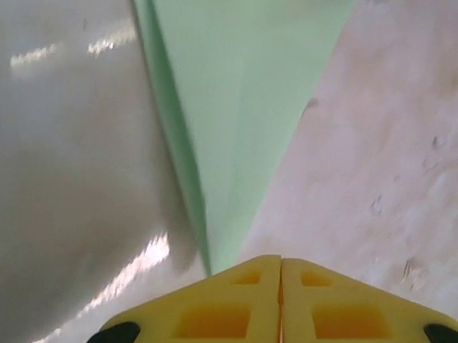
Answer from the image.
Operator: The green paper sheet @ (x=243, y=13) sideways from the fingers: how far?
Robot: Left 1.2 cm.
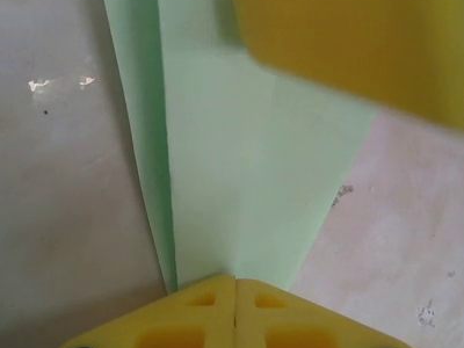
Operator: The green paper @ (x=265, y=143) sideways from the fingers: how far?
Robot: Right 0.6 cm.
